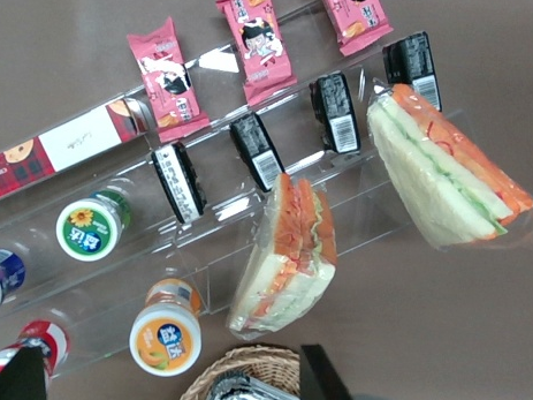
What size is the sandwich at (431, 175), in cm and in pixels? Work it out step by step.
Real size ≈ 13.9 cm
Opposite edges: (367, 116), (498, 236)
Size in pixels = √((498 - 367)² + (236 - 116)²) = 178 px
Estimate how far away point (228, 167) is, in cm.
54.4
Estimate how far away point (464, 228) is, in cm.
30.7
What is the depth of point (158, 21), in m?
0.53
